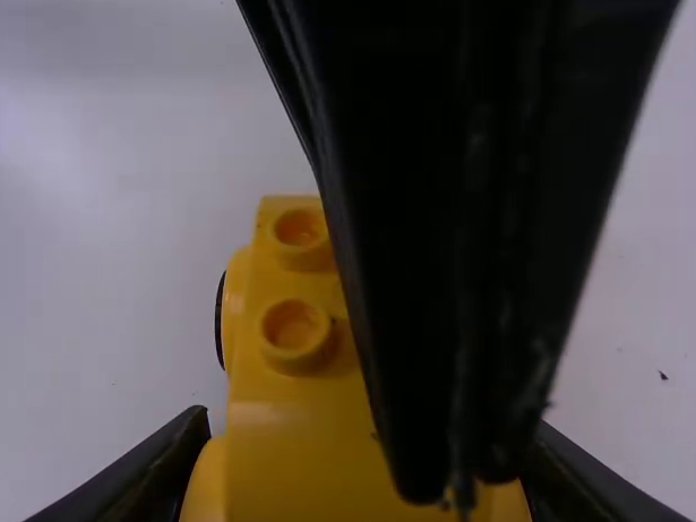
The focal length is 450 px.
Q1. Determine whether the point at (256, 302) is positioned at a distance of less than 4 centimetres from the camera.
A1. No

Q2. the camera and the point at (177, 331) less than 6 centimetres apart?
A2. No

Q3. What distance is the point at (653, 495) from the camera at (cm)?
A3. 9.6 centimetres

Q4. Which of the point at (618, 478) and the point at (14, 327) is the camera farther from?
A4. The point at (14, 327)

